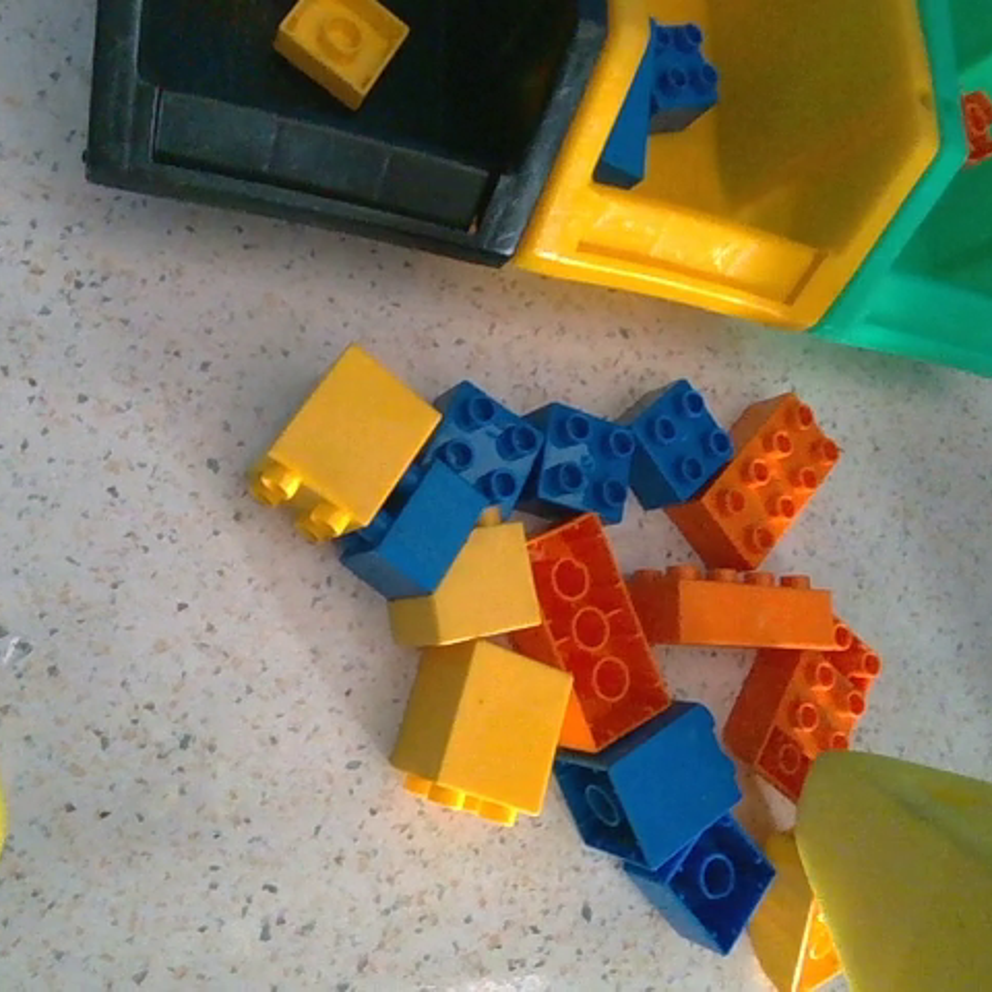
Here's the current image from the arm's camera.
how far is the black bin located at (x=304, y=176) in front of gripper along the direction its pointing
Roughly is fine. 16cm
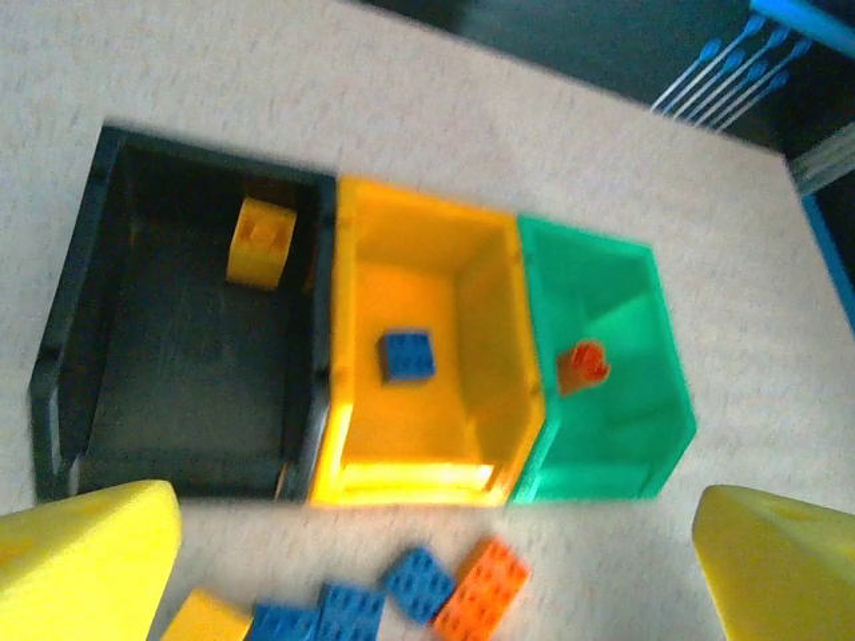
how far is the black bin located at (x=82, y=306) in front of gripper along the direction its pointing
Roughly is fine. 14cm
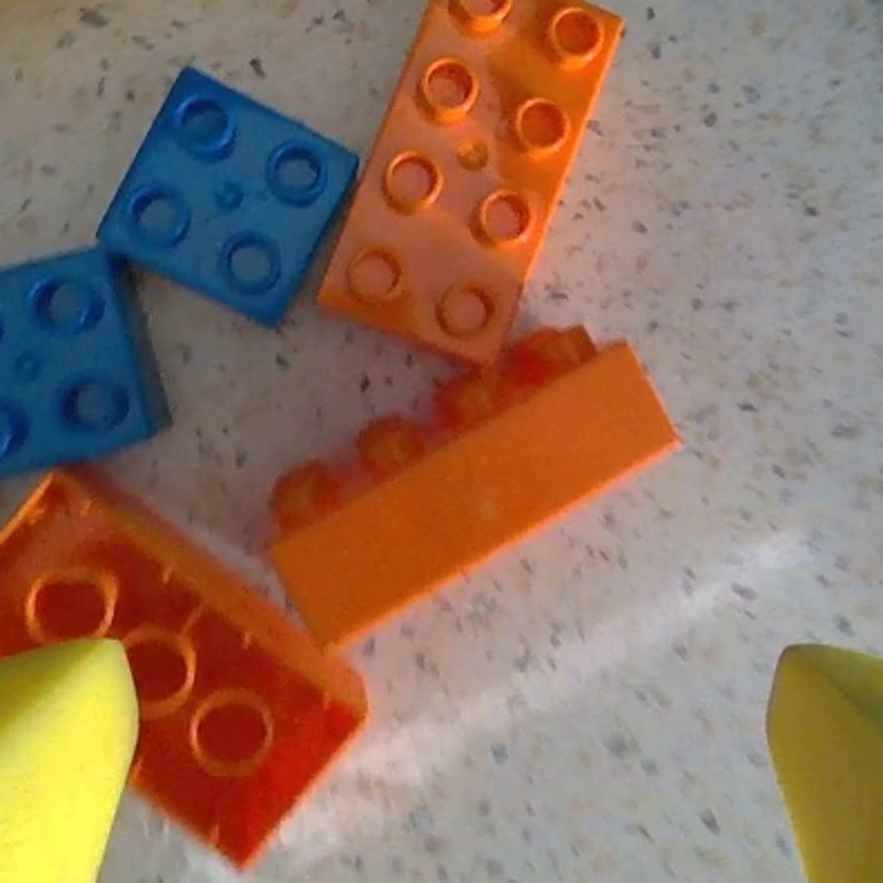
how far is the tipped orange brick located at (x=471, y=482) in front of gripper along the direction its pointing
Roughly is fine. 4cm
